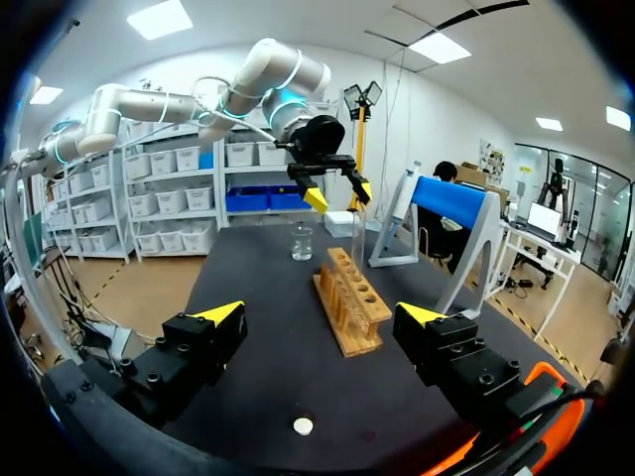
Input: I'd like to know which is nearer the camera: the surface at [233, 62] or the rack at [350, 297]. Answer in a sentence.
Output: Of the two, the surface at [233, 62] and the rack at [350, 297], the one nearest the camera is the rack at [350, 297].
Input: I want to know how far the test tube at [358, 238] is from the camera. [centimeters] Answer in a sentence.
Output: The range from the camera to the test tube at [358, 238] is 33.1 centimeters.
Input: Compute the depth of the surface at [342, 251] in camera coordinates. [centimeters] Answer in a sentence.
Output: In this image, the depth of the surface at [342, 251] is roughly 47.4 centimeters.
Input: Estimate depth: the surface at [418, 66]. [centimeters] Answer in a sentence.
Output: The distance between the lens and the surface at [418, 66] is 212.5 centimeters.
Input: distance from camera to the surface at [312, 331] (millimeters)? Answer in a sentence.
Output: The surface at [312, 331] has a depth from the camera of 347 millimeters.
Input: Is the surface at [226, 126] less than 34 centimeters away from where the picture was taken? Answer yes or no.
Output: No.
